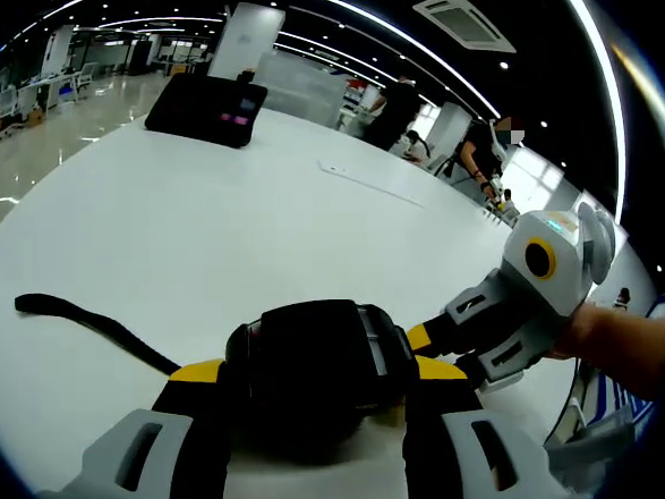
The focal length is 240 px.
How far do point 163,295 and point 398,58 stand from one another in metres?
6.883

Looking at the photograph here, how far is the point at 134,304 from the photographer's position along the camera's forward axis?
0.123m

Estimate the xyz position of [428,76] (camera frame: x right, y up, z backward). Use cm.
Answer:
(250.1, 440.6, -461.4)

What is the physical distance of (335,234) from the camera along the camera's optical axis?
0.300 meters

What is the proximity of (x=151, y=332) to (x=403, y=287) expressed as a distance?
0.255 metres

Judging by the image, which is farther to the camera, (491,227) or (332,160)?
(491,227)

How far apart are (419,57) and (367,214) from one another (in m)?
6.053

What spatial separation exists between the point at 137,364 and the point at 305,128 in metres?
0.829

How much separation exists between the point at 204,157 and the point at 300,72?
0.911 m

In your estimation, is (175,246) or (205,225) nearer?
(175,246)

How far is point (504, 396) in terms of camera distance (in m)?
0.190

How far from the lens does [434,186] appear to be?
940mm

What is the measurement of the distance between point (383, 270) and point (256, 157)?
296 millimetres

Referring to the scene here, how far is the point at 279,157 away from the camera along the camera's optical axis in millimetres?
439

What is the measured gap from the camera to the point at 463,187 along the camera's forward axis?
1.395 meters

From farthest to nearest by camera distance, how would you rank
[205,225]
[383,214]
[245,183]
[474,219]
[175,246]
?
[474,219]
[383,214]
[245,183]
[205,225]
[175,246]

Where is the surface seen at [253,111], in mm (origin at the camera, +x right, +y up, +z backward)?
(-151, 266, -392)

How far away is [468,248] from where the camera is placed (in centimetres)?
50.9

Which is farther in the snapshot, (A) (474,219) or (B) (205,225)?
(A) (474,219)

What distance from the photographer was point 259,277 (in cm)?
19.8

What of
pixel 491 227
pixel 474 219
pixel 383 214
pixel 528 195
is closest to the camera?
pixel 383 214

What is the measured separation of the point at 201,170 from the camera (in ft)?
0.944

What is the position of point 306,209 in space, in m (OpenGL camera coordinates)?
(-0.035, 0.054, -0.319)
